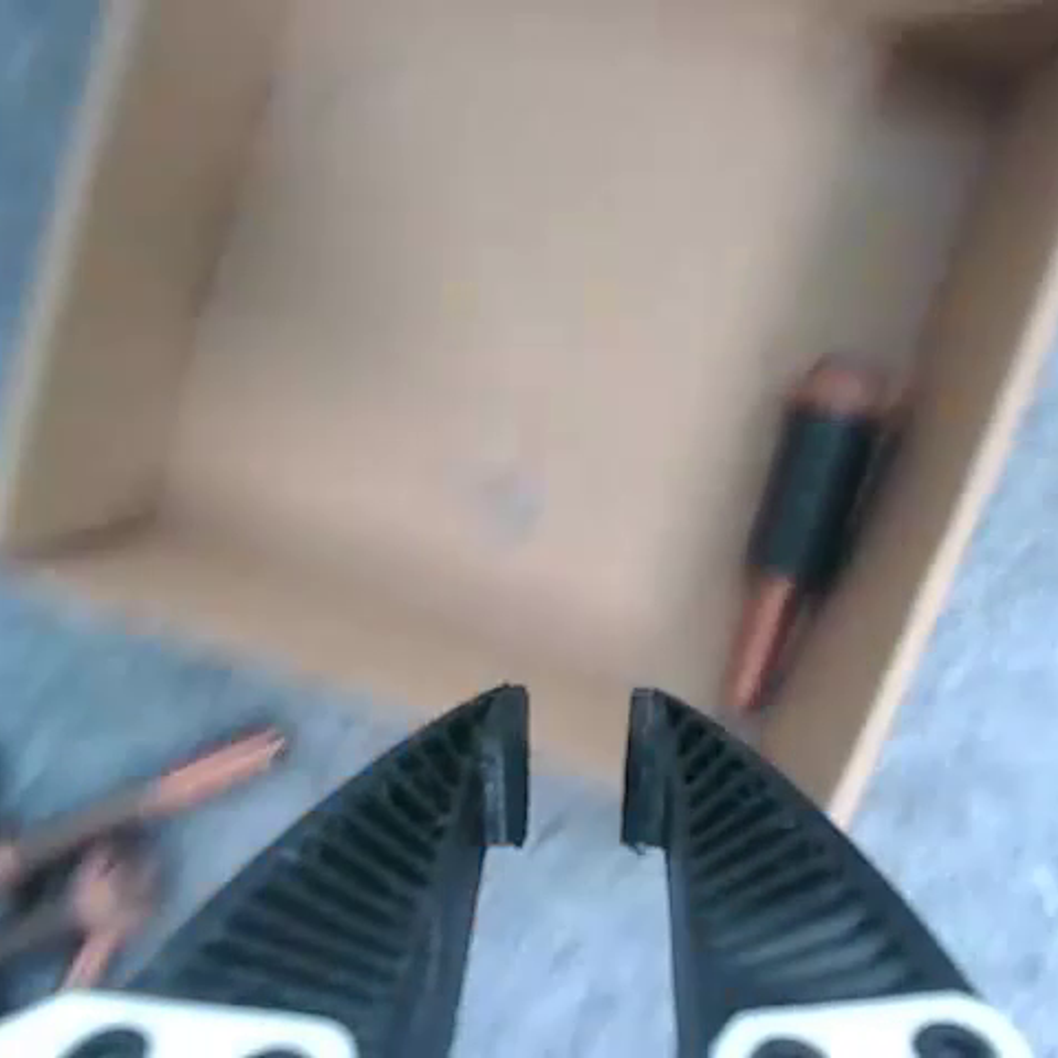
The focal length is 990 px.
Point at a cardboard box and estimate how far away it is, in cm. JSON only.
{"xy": [435, 298], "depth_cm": 20.3}
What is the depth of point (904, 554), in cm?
17.3
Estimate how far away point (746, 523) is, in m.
0.21
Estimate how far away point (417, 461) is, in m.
0.21
